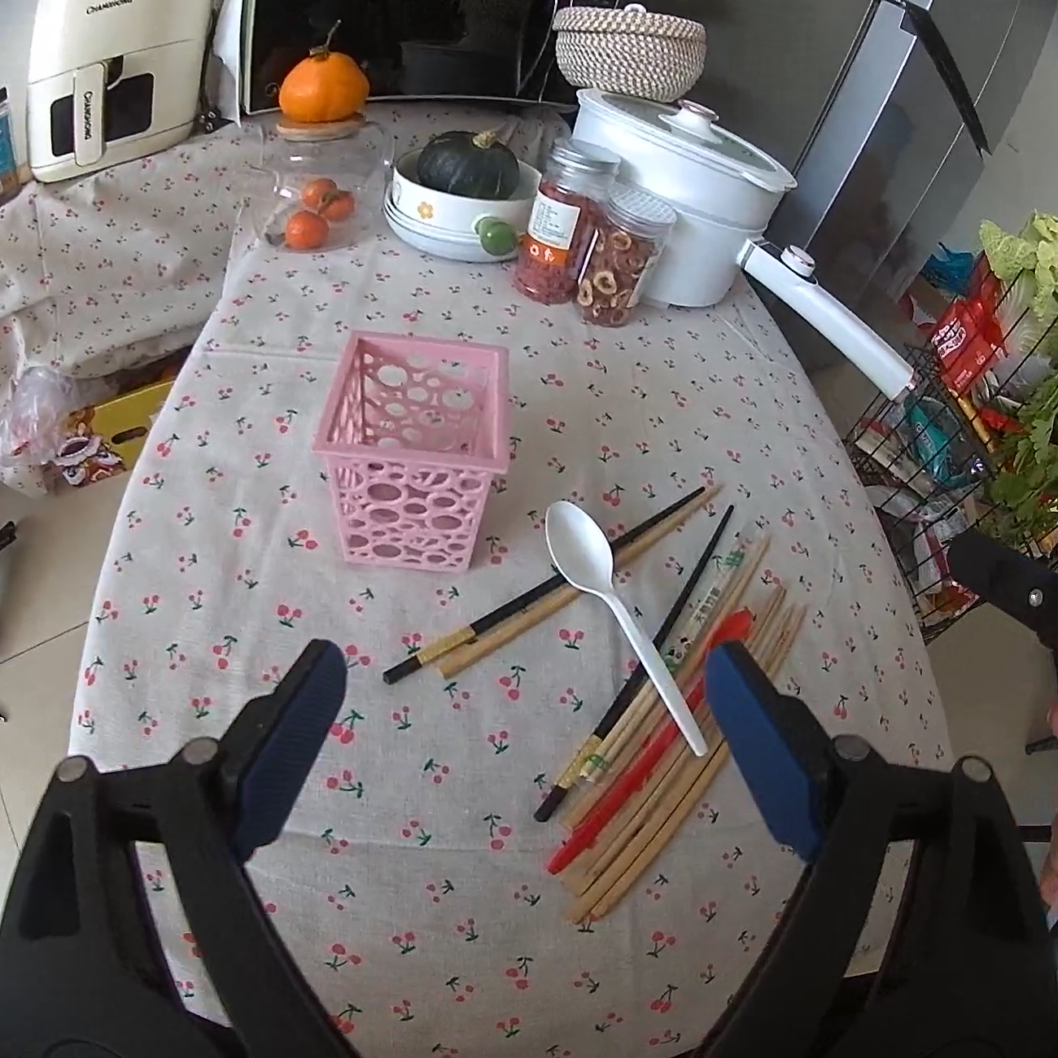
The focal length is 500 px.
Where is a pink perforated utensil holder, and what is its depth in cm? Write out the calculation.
Pixel: (416, 479)
Edge pixels: (314, 442), (509, 462)
Size in the image = √((509 − 314)² + (462 − 442)²) = 196 px
Actual size ≈ 7.5 cm
Depth = focal length × actual size / size in the image = 500 × 7.5 / 196 = 19.1 cm
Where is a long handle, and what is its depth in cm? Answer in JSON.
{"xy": [642, 644], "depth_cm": 24.6}
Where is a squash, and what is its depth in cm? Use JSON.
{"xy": [456, 163], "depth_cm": 36.4}
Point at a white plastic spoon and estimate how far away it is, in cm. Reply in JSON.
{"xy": [579, 545], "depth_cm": 27.8}
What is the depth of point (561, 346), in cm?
39.0
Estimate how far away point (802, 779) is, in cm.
6.1
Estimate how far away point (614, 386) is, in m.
0.38
